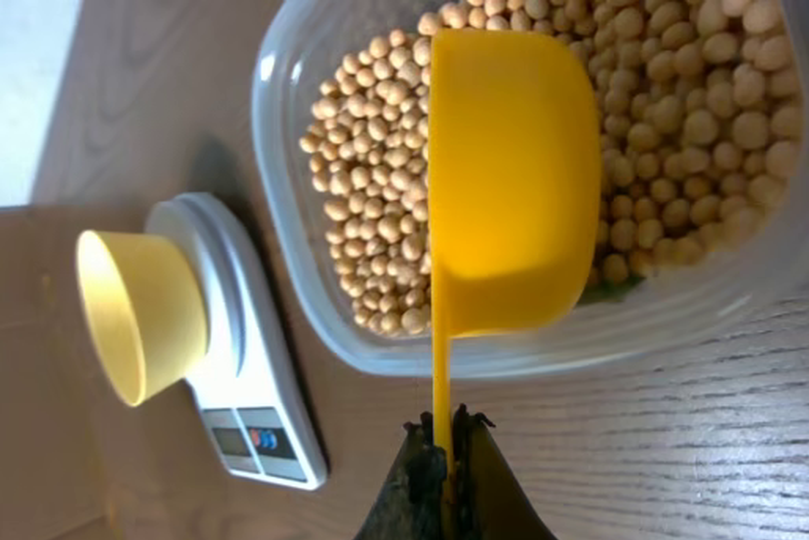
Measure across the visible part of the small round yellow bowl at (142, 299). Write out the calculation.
True span: about 10.1 cm
Edges: (122, 234), (166, 387)
Span in the image = sqrt((166 - 122)^2 + (387 - 234)^2) = 159 px
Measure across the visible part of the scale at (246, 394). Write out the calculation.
True span: about 21.7 cm
Edges: (182, 194), (275, 484)
Span in the image = sqrt((275 - 182)^2 + (484 - 194)^2) = 305 px
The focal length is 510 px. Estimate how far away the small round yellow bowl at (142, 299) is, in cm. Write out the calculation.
Depth = focal length * true span / span in the image = 510 * 10.1 / 159 = 32.4 cm
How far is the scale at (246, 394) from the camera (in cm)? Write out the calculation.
Depth = focal length * true span / span in the image = 510 * 21.7 / 305 = 36.3 cm
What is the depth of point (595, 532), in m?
0.201
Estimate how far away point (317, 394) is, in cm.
33.2
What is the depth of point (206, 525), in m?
0.560
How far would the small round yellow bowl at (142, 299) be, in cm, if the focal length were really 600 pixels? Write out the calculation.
Depth = focal length * true span / span in the image = 600 * 10.1 / 159 = 38.1 cm
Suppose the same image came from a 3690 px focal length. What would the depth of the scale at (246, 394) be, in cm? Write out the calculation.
Depth = focal length * true span / span in the image = 3690 * 21.7 / 305 = 262.5 cm
